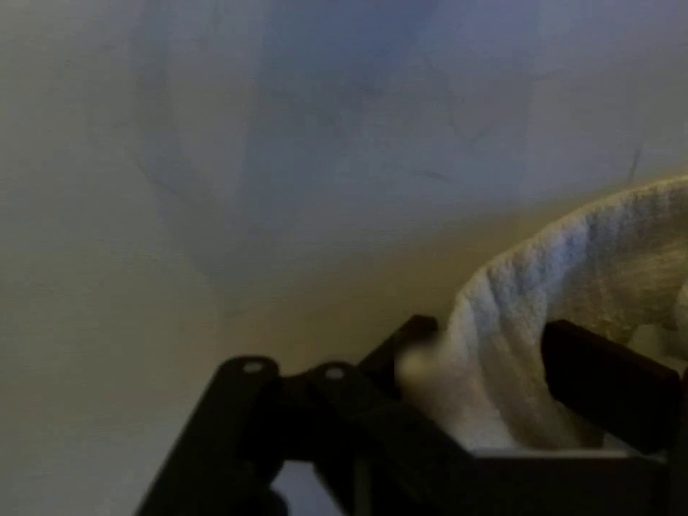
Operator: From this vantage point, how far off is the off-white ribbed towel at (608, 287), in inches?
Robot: approx. 5.4 inches
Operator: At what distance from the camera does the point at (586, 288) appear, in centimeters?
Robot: approx. 13.9 centimeters
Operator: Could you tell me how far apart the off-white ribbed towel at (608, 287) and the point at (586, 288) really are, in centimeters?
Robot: approx. 0.6 centimeters
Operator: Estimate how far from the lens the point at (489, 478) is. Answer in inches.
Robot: approx. 3.0 inches
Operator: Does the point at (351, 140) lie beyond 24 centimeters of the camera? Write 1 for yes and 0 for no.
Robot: 0
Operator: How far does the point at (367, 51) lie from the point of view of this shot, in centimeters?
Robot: approx. 14.2 centimeters
